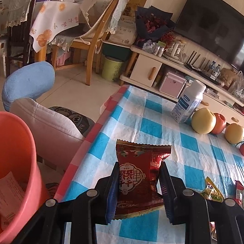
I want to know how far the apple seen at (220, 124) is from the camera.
42.3 centimeters
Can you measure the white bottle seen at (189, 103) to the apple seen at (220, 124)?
15.0 centimeters
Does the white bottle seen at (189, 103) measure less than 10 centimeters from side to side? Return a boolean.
true
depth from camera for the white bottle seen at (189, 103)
37.3 centimeters
